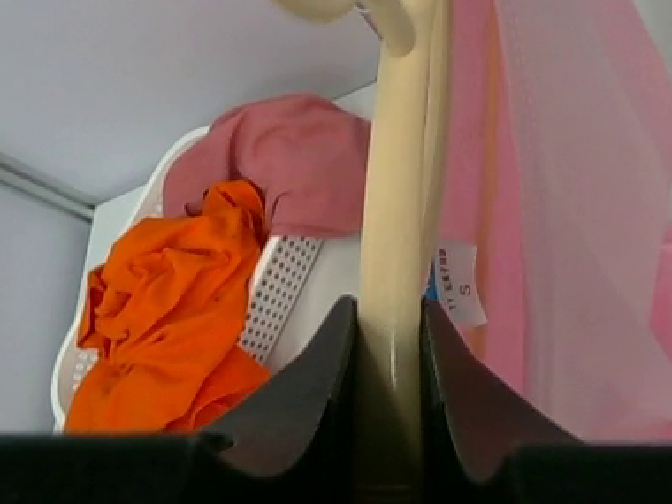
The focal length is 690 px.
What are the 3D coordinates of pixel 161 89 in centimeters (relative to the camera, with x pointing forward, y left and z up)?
(81.4, 20.1, 19.0)

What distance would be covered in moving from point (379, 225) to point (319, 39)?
2.139 ft

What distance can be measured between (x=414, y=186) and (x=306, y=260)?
0.573 meters

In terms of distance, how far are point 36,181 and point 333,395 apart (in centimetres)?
98.5

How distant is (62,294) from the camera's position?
0.994 meters

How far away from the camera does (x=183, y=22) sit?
71.7 centimetres

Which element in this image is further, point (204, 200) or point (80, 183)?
point (80, 183)

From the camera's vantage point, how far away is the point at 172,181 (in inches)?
30.01

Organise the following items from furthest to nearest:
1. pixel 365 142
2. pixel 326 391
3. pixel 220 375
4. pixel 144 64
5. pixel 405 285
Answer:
pixel 144 64
pixel 365 142
pixel 220 375
pixel 405 285
pixel 326 391

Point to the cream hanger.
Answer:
(397, 122)

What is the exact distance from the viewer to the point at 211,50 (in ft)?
2.475

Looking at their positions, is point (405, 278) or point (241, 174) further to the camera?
point (241, 174)

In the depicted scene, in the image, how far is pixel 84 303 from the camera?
0.732 meters

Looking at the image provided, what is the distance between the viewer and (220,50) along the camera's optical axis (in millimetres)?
754

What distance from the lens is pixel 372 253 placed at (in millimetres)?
124

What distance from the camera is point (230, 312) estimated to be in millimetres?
622

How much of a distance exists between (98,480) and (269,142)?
65.7cm

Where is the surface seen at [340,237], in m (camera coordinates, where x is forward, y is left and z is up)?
(0.707, -0.006, 0.015)
